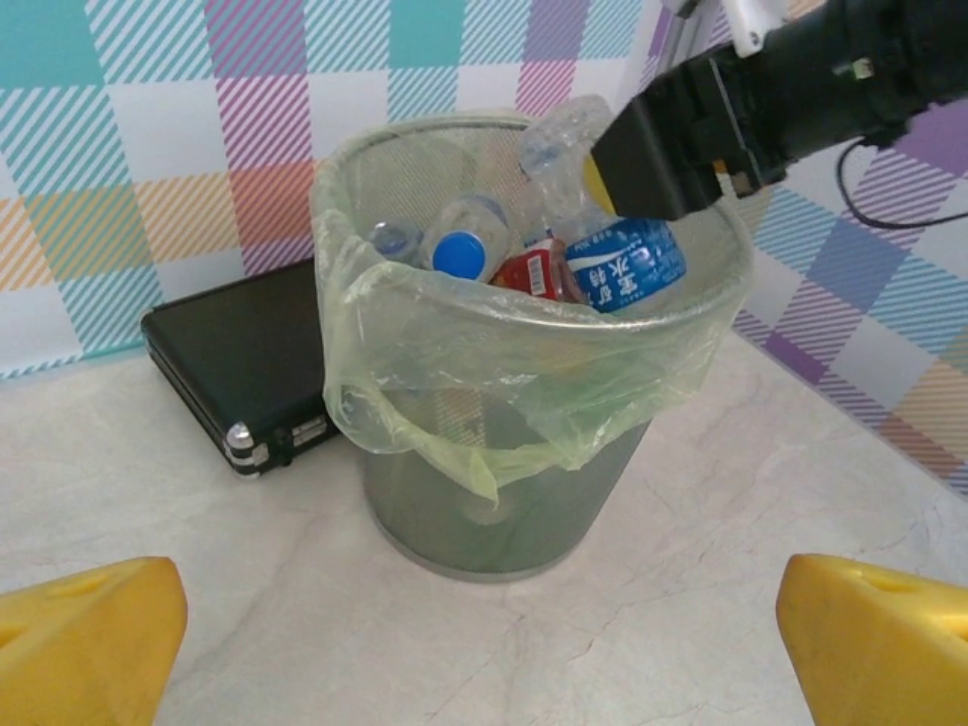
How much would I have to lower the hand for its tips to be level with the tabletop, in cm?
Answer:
35cm
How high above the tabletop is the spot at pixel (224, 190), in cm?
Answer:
15cm
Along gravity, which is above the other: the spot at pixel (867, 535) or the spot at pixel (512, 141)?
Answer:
The spot at pixel (512, 141)
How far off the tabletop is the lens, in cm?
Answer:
44cm
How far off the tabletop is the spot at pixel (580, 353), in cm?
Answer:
27cm
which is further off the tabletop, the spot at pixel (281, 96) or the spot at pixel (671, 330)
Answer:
The spot at pixel (671, 330)
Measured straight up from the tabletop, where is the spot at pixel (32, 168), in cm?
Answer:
19cm
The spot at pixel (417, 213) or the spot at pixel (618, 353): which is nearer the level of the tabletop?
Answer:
The spot at pixel (417, 213)
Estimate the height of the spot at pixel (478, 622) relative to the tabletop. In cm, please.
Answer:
0cm
